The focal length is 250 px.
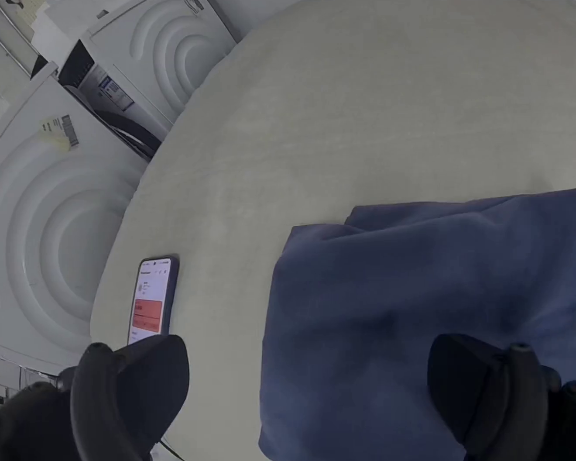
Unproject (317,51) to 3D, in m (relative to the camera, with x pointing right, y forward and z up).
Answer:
(0.045, 0.353, 0.308)

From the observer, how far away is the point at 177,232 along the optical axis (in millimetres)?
301

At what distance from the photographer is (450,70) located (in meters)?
0.211

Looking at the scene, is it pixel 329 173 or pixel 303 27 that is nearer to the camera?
pixel 329 173

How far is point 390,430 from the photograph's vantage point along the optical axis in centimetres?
11.1

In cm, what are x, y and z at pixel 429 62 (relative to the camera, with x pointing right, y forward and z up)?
(17.4, 23.1, 21.2)

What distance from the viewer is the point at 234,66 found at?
0.486 metres

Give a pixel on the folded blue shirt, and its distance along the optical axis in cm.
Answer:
(450, 312), 12.6 cm

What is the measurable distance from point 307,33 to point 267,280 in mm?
508

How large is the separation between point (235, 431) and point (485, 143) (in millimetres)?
330

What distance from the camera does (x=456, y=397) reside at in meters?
0.060

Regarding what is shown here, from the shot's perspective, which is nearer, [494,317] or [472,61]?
[494,317]

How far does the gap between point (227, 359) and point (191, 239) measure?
145 millimetres

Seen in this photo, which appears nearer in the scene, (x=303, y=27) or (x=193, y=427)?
(x=193, y=427)

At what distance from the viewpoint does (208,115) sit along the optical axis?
40.9cm

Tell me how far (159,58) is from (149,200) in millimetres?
482

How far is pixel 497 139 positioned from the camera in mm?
157

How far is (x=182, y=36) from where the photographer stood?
0.591 m
